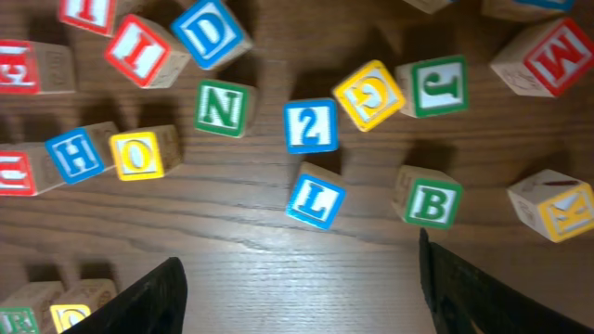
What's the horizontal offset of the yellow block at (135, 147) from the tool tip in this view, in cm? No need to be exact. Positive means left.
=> +10
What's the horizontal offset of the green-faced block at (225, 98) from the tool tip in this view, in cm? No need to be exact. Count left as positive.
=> +4
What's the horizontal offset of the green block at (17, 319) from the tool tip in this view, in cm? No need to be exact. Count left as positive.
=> +21
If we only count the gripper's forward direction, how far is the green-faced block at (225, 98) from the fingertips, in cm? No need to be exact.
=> 10
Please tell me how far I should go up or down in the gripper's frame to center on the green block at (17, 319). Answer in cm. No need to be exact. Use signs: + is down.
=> +13
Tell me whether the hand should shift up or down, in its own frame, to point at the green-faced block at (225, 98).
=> up
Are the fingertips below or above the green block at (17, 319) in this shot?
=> Above
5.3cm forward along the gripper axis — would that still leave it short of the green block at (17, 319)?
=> Yep
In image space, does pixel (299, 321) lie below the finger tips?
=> Yep
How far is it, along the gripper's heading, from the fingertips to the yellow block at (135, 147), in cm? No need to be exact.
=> 10
